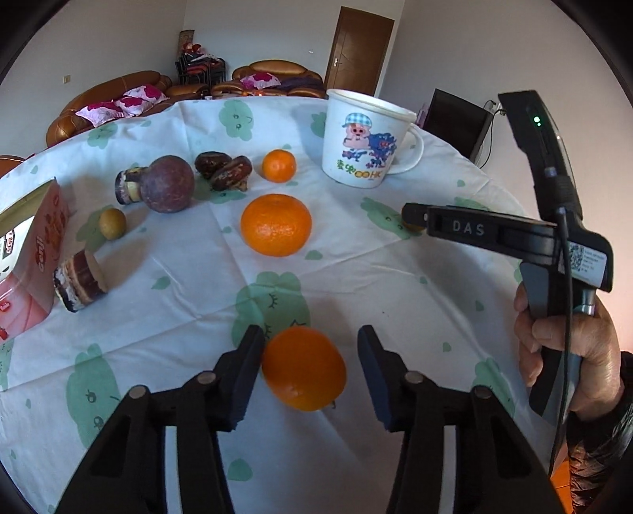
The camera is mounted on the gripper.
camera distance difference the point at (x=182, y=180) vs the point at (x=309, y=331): 5.2 cm.
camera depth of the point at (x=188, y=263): 15.1 cm.
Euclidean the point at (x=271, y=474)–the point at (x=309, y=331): 7.3 cm.
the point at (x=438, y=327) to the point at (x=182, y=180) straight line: 21.8 cm.
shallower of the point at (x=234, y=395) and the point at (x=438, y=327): The point at (x=234, y=395).
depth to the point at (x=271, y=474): 8.1 cm.
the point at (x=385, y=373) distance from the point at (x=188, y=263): 13.8 cm.
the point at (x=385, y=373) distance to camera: 7.8 cm.
